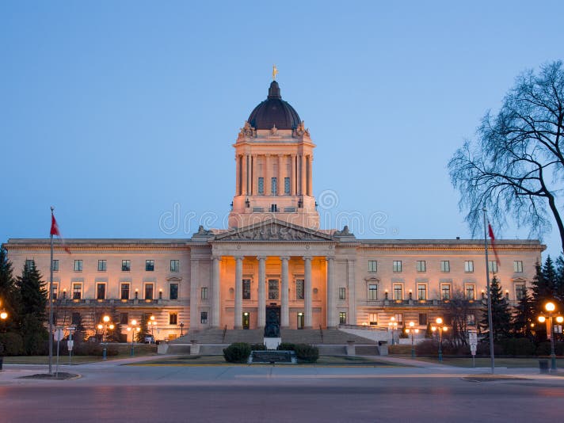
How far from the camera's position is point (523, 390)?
1284 inches

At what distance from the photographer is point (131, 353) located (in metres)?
73.3

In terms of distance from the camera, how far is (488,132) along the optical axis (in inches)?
1689

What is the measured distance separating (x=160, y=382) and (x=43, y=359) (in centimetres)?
2864

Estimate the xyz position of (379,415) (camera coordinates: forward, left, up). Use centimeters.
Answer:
(2192, -279, -587)

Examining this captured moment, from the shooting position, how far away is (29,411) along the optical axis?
2256cm

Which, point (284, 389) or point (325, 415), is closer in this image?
point (325, 415)

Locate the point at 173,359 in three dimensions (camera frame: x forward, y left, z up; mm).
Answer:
(64650, 9190, -12556)

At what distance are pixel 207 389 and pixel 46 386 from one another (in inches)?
303

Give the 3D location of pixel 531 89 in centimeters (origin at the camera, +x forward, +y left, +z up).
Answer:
(4184, -1367, 672)

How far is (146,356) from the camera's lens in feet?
240

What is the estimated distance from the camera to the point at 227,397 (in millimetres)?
27601

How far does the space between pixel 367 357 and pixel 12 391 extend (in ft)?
144

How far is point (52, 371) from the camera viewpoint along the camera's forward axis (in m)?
43.6

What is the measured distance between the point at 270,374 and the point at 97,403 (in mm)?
19010

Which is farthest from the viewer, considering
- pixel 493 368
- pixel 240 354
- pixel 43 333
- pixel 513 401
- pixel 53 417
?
pixel 43 333

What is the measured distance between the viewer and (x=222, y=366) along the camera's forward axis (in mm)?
52514

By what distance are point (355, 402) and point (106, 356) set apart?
44.7m

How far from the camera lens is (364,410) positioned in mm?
23136

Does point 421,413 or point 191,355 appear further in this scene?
point 191,355

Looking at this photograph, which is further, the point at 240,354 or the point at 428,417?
the point at 240,354

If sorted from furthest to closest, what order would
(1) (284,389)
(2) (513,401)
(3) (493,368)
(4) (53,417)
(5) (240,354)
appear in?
(5) (240,354) → (3) (493,368) → (1) (284,389) → (2) (513,401) → (4) (53,417)

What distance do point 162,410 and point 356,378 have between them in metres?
19.4
